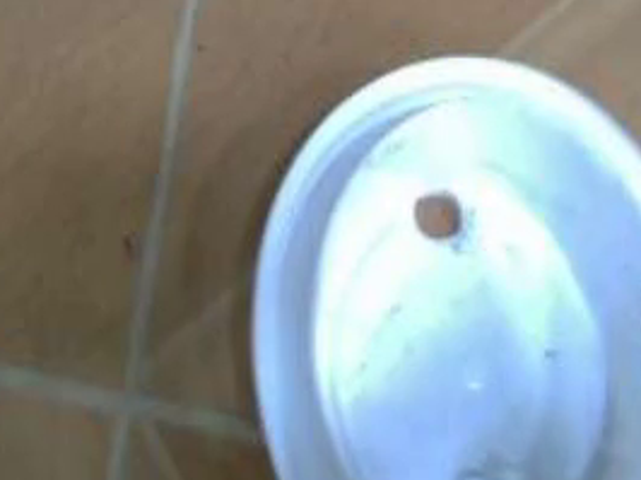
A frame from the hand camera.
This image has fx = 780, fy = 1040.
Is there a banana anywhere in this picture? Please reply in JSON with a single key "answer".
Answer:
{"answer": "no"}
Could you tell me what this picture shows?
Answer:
A shiny, pale white, rounded object with a small hole in it sits on a brown tiled surface with lighter grout lines.
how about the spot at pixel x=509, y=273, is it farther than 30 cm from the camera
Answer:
no
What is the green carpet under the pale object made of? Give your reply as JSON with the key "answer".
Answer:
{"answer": "There is no green carpet; the surface under the object is brown and looks tiled, with lighter lines between the tiles."}
